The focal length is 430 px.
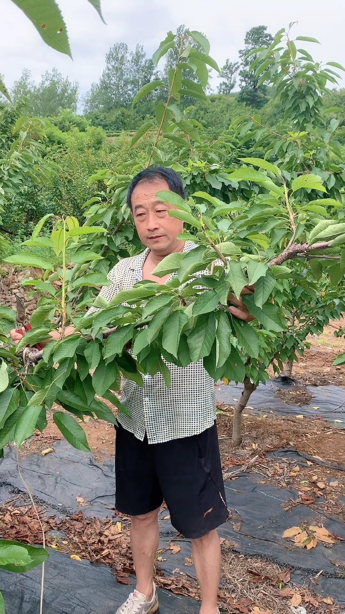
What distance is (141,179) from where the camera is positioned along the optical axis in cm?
141

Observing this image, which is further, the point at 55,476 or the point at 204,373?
the point at 55,476

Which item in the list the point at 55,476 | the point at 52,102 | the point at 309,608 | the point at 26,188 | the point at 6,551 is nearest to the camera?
the point at 6,551

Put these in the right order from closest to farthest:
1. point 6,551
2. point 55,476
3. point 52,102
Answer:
point 6,551 < point 55,476 < point 52,102

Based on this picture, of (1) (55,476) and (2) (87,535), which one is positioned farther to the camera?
(1) (55,476)

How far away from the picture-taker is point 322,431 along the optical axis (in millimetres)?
3617

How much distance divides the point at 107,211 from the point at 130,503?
1207 mm

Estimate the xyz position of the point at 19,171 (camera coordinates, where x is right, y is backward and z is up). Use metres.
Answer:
(-1.09, -3.02, 0.96)

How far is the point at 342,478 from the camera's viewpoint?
9.34 feet

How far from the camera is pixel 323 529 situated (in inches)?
88.9

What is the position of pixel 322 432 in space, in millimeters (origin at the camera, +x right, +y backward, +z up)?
(1255, -3582, -1054)

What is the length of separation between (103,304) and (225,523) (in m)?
1.82

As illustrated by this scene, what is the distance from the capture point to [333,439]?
344cm

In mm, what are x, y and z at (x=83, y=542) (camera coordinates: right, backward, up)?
(-448, -2160, -1192)

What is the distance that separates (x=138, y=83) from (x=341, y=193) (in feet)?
125

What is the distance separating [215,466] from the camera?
1.50m

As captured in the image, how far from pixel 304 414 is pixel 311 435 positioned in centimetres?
52

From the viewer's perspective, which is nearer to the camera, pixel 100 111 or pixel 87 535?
pixel 87 535

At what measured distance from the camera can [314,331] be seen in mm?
4109

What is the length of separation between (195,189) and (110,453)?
1984 mm

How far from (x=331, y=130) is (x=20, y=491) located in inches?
117

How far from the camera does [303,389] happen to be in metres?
4.53

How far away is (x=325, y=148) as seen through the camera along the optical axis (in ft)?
8.55
